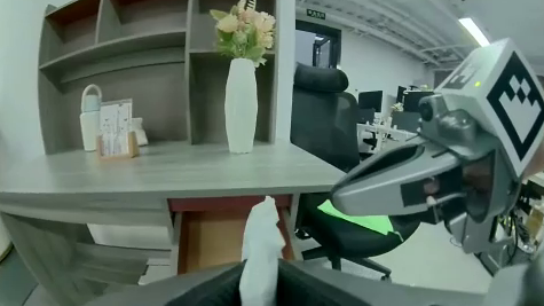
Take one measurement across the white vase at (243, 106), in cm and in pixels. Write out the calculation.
Actual span ~ 7.1 cm
Endpoints: (225, 106), (257, 106)
Span in the image = 257 - 225 = 32 px
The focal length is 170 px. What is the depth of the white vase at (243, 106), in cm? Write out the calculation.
Depth = focal length * actual span / span in the image = 170 * 7.1 / 32 = 37.7 cm
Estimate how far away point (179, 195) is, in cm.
20.2
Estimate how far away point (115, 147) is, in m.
0.346
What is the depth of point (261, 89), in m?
0.531
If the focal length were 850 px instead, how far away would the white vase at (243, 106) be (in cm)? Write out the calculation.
Depth = focal length * actual span / span in the image = 850 * 7.1 / 32 = 188.6 cm
